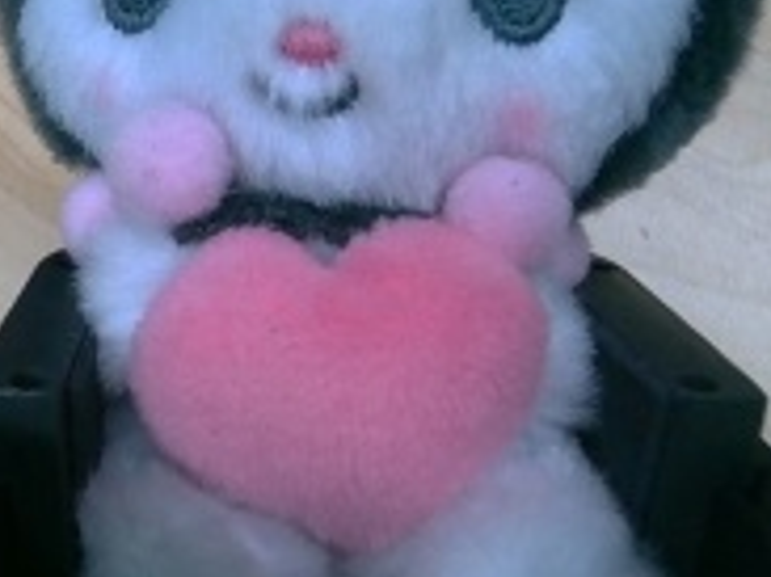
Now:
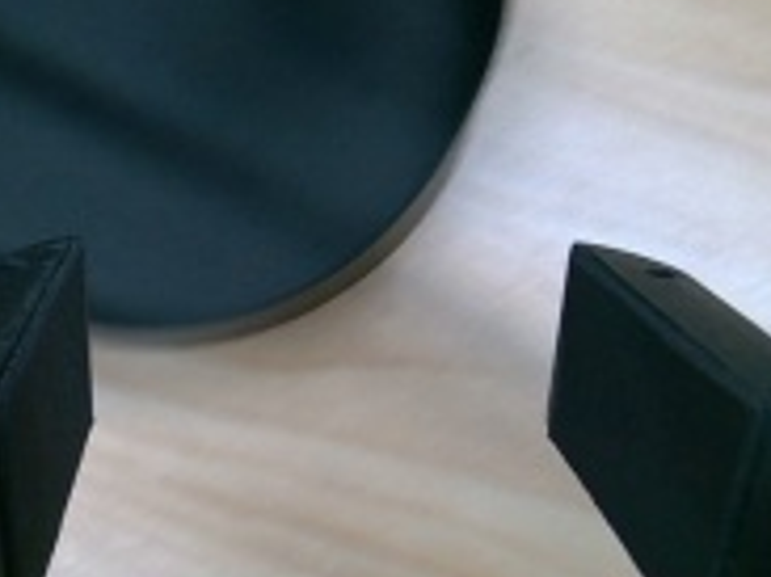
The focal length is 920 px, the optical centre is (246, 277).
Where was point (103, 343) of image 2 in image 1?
hidden
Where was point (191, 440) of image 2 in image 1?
hidden
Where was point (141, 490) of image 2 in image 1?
hidden
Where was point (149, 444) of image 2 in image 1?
hidden
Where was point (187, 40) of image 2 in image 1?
out of view
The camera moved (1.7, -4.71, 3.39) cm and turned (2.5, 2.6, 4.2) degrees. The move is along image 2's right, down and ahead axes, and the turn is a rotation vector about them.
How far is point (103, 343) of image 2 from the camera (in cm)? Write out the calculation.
In image 1: hidden, so can't triangulate
Estimated depth ≈ 20.9 cm
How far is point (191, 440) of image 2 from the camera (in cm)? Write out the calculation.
In image 1: hidden, so can't triangulate
Estimated depth ≈ 20.3 cm
